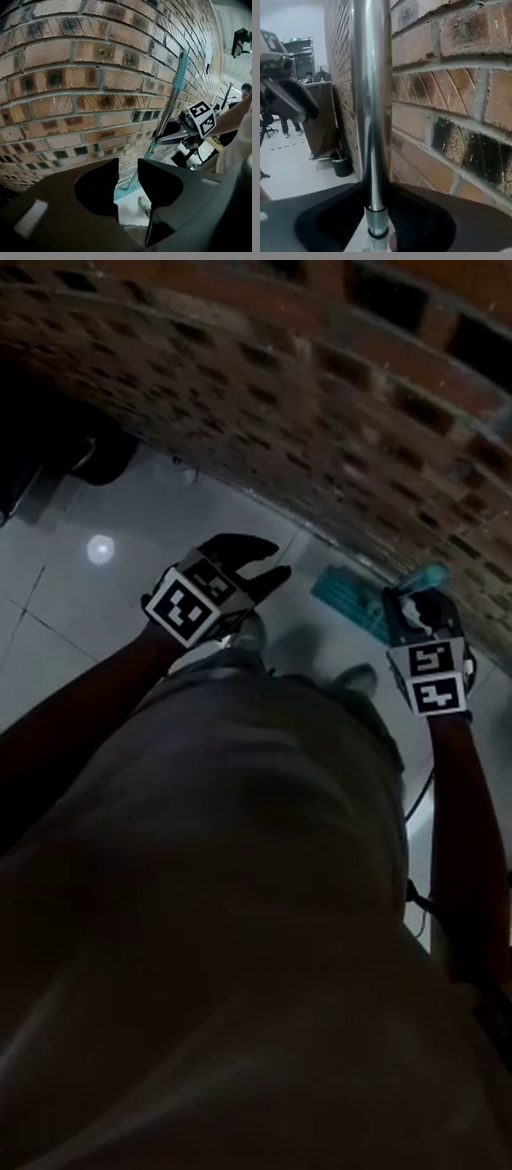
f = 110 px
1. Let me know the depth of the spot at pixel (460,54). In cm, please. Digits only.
9.6
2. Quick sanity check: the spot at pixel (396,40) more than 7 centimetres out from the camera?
Yes.
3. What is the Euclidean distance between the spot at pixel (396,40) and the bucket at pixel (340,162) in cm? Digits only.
126.2
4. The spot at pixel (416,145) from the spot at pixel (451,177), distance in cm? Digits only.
7.7
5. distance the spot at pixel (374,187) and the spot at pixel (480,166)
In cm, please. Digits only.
11.3
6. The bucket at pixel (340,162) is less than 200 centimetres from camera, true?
Yes.
